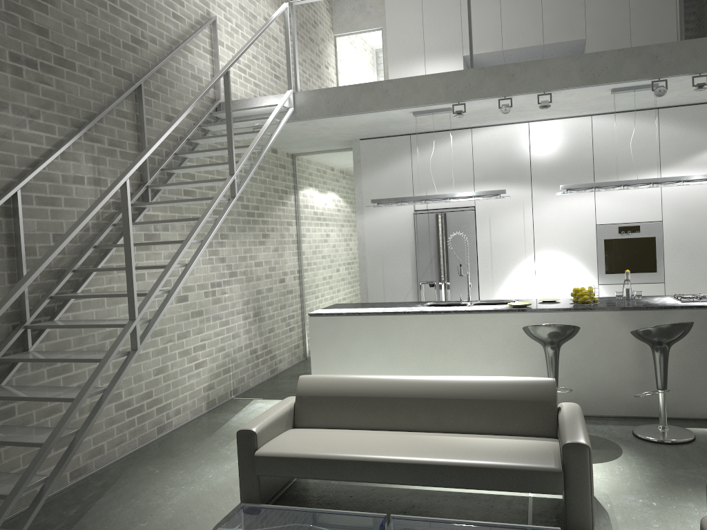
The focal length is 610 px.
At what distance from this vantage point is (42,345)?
14.1 feet

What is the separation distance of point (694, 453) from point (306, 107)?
15.5 ft

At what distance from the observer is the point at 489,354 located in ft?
18.6

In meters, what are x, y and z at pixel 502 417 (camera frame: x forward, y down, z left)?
(3.95, 0.98, -0.96)

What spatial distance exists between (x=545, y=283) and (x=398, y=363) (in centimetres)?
243

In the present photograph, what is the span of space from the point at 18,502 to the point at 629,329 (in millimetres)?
4881

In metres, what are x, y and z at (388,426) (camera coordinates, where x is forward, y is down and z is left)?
(4.16, 1.10, -0.24)

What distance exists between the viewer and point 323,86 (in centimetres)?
1030

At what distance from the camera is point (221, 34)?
696 cm

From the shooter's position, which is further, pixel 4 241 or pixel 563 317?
pixel 563 317

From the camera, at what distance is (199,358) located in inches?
245

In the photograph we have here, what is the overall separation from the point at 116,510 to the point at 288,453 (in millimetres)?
1281

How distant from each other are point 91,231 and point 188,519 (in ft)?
7.69

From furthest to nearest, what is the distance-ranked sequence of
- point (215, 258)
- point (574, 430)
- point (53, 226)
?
point (215, 258), point (53, 226), point (574, 430)

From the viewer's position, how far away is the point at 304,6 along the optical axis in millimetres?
9575

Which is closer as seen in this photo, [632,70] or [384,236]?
[632,70]

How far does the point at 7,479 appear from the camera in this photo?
3.15m

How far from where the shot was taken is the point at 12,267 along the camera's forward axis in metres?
4.07

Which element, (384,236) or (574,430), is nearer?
(574,430)

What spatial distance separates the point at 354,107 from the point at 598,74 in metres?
2.36

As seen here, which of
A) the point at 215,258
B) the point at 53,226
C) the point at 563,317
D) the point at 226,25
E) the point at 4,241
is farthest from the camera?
the point at 226,25

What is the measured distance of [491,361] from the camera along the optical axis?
18.6 feet

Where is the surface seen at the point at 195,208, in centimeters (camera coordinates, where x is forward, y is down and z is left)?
(629, -59, 162)
